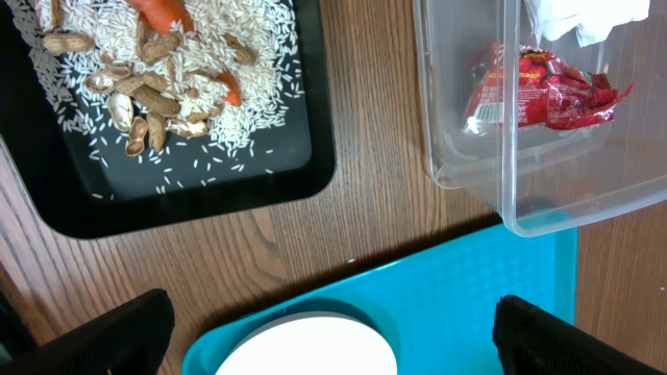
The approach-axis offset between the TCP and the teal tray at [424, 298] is 19 centimeters.
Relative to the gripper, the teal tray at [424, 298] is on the right.
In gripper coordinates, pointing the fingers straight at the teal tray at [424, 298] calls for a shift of 9 centimeters right and 18 centimeters down.
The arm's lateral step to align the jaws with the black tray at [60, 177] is 18 centimeters left.
